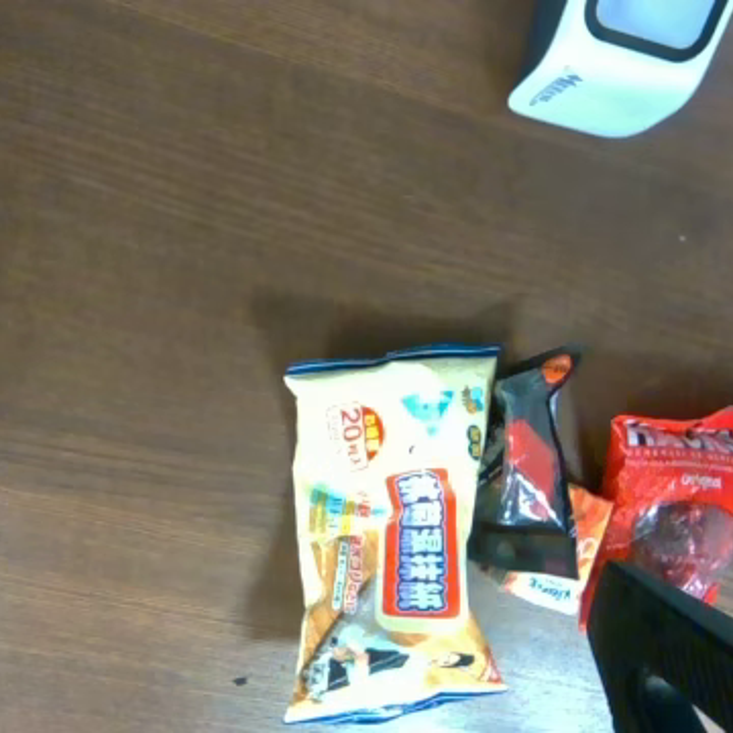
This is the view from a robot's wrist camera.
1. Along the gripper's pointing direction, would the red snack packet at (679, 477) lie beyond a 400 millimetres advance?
No.
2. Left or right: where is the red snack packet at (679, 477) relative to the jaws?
Right.
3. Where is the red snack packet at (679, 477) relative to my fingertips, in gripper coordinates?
Right by 249 millimetres, down by 163 millimetres and forward by 260 millimetres.
